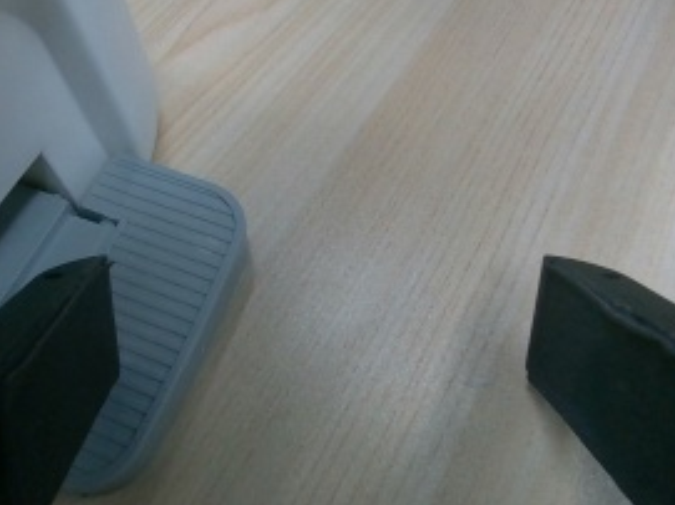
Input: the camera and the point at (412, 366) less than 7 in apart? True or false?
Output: True
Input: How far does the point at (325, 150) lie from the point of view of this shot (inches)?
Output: 5.7
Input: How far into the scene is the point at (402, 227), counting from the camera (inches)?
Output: 5.2
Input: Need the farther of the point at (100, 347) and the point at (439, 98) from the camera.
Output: point at (439, 98)
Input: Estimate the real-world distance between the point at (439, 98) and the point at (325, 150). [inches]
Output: 1.4
